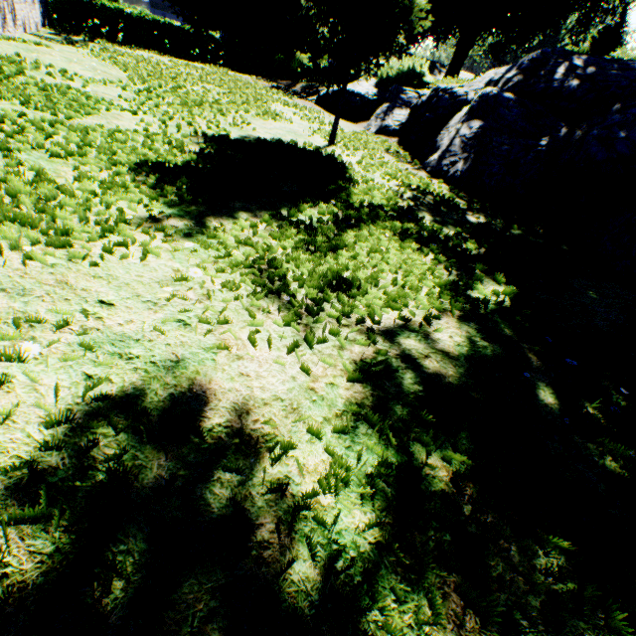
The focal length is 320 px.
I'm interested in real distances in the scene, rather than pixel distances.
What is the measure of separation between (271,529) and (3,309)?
1.68 meters

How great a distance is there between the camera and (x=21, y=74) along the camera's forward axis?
16.1 ft

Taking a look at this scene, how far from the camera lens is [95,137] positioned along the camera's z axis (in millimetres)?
3859

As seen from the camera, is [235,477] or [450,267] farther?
[450,267]

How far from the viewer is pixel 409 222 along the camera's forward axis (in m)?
4.34

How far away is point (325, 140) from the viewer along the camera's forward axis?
296 inches

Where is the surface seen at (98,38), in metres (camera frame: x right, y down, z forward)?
(-8.70, -11.11, 12.63)

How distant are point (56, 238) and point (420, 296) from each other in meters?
2.73

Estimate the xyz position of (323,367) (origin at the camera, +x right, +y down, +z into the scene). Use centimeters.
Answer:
(3, 31, 198)

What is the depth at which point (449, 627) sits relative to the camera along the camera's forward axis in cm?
114

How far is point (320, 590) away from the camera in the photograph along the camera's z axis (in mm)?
1136

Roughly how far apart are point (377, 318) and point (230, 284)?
1147 mm

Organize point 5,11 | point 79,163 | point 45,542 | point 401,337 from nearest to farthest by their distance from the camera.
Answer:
point 45,542, point 401,337, point 79,163, point 5,11

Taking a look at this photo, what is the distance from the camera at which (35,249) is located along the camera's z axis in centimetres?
199

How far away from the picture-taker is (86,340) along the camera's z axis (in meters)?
1.66

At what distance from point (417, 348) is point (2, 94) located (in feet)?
19.1

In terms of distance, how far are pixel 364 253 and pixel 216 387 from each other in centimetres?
210

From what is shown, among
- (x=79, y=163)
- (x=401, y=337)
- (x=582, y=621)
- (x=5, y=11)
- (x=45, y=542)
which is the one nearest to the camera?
(x=45, y=542)

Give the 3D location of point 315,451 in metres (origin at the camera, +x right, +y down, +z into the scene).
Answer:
(-0.01, 0.65, 1.54)

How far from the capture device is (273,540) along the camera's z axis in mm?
1219

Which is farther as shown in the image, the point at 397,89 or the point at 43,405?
the point at 397,89

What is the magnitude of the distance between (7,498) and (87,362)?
2.09 feet

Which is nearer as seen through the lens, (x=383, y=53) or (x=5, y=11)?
(x=383, y=53)
